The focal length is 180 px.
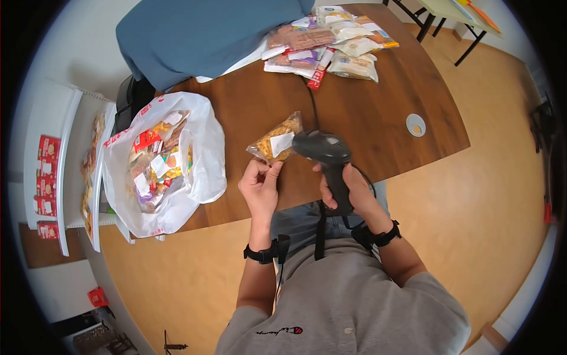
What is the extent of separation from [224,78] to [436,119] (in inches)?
23.09

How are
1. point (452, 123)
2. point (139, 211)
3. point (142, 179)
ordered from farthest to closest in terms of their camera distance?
point (139, 211)
point (142, 179)
point (452, 123)

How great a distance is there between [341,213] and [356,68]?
0.329 metres

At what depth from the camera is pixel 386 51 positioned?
1.179 ft

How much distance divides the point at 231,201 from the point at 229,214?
3.3 cm

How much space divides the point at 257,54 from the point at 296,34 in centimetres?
14.8

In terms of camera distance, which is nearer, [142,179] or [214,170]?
[214,170]

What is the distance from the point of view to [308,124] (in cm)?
39.4

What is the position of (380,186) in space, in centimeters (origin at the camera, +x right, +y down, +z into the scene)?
(29.6, 3.3, 51.9)

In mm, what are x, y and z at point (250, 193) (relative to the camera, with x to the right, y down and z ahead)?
(-67, 33, 332)

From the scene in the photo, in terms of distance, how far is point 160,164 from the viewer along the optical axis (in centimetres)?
39.6

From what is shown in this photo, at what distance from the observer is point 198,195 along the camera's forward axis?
1.124 ft

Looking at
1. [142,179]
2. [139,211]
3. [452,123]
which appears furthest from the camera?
[139,211]

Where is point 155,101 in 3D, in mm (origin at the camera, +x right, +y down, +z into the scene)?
(-328, -186, 338)

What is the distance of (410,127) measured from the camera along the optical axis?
0.348 m

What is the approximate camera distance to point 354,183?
281mm

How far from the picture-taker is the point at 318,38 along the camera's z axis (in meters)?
0.310

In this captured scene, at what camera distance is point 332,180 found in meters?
0.319

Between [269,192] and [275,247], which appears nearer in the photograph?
[269,192]

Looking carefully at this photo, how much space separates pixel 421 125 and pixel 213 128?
0.498 meters

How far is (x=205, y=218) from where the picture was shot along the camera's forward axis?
0.424 m

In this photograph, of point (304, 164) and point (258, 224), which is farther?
point (304, 164)

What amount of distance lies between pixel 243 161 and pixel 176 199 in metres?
0.213
